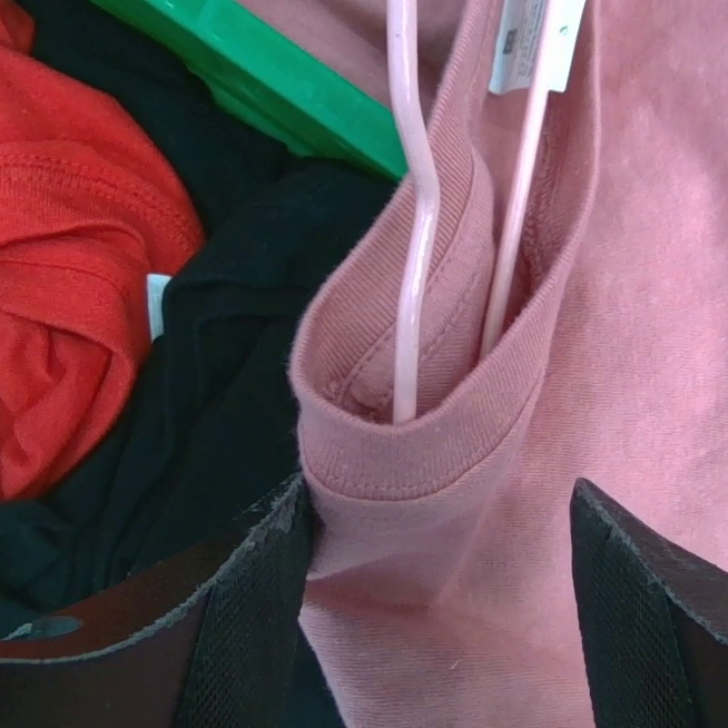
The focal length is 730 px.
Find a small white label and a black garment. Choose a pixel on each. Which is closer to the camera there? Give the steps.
Small white label: pixel (517, 46), depth ≈ 15.4 cm
Black garment: pixel (2, 563), depth ≈ 20.0 cm
Depths: 15.4 < 20.0
Answer: small white label
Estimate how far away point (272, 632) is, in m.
0.113
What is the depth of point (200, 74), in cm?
19.5
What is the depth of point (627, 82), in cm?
17.8
